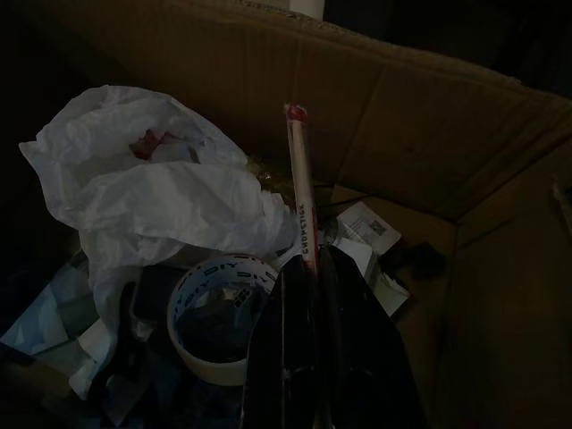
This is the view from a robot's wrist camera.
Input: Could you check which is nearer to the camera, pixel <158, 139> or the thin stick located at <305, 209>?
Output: The thin stick located at <305, 209>
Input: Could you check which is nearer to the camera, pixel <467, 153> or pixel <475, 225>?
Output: Pixel <467, 153>
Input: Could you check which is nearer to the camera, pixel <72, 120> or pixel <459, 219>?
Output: Pixel <72, 120>
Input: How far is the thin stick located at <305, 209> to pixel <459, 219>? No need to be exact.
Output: About 30 centimeters
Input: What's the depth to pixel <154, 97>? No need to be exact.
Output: About 29 centimeters
